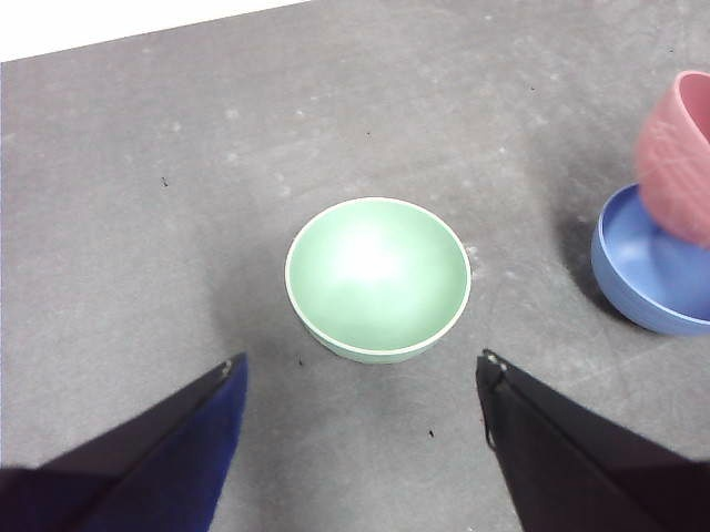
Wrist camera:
**Question:** Determine if the end effector, advanced 680 mm along its pointing direction, would still be short of the green bowl located at (378, 276). Reply YES or NO.
**Answer:** NO

**Question:** How far must I translate sideways so my jaws align with the green bowl located at (378, 276)? No need to be exact.
**Answer:** 15 mm to the right.

